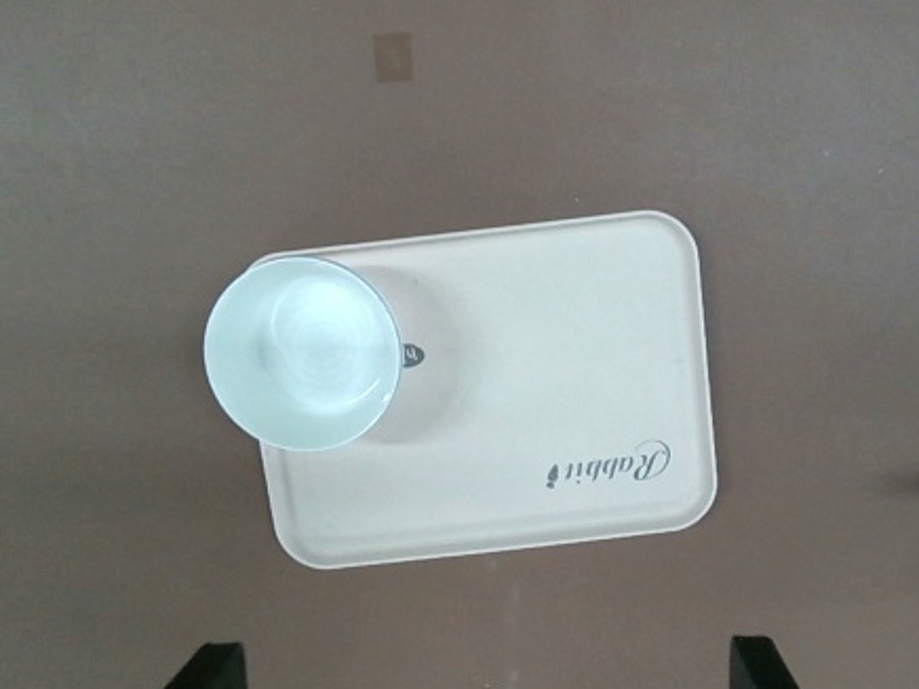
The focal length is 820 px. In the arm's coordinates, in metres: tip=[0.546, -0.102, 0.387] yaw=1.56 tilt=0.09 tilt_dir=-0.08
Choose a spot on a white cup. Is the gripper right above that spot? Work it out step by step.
White cup: at (300, 331)
Going straight down, the gripper lands at: (532, 336)
Error right in the picture ≈ -0.151 m
Error up in the picture ≈ 0.009 m
Picture right, in the arm's axes = (cos(yaw), sin(yaw)) = (cos(1.56), sin(1.56)) = (0.011, 1.000)
Picture up, in the arm's axes = (-sin(yaw), cos(yaw)) = (-1.000, 0.011)
Move = error right × picture right + error up × picture up = -0.151 × (0.011, 1.000) + 0.009 × (-1.000, 0.011) = (-0.011, -0.151) m
Goal = tip + move = (0.546, -0.102) + (-0.011, -0.151) = (0.535, -0.253) m
Length of the move = √((-0.011)² + (-0.151)²) = 0.151 m
Lined up (within 0.02 m)? 0.151 ≥ 0.02, so no
